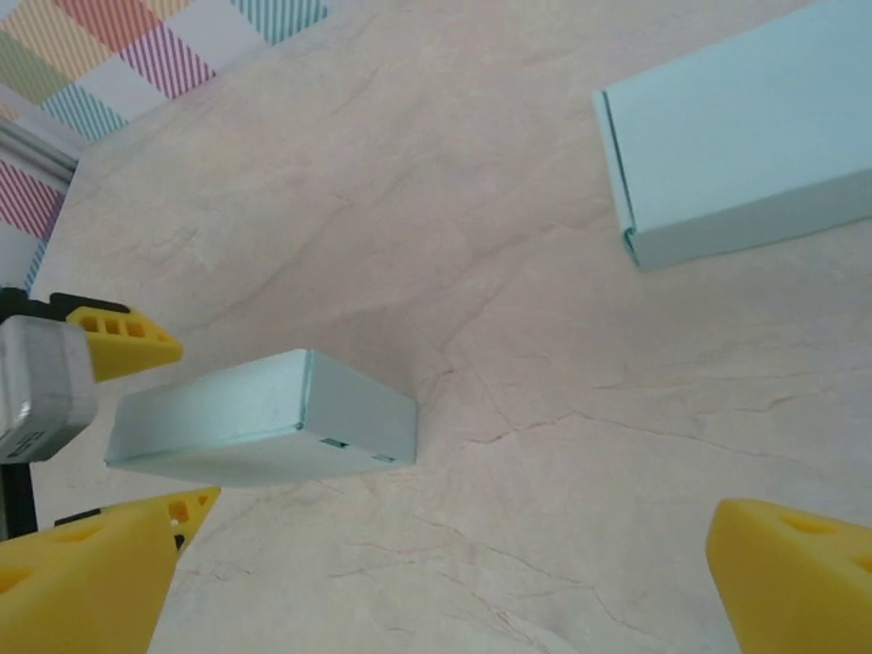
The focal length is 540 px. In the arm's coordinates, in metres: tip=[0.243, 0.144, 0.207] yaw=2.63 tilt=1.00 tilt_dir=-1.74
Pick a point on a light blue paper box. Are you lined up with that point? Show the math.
Light blue paper box: at (740, 142)
Spot straight below the gripper: (635, 567)
Gap right in the image ≈ 0.087 m
Gap up in the image ≈ 0.183 m
Image right, in the arm's axes = (cos(yaw), sin(yaw)) = (cos(2.63), sin(2.63)) = (-0.872, 0.490)
Image up, in the arm's axes = (-sin(yaw), cos(yaw)) = (-0.490, -0.872)
Move = gap right × image right + gap up × image up = 0.087 × (-0.872, 0.490) + 0.183 × (-0.490, -0.872) = (-0.166, -0.117) m
Target = tip + move = (0.243, 0.144) + (-0.166, -0.117) = (0.077, 0.027) m
Length of the move = √((-0.166)² + (-0.117)²) = 0.203 m
Lined up (within 0.02 m)? 0.203 ≥ 0.02, so no
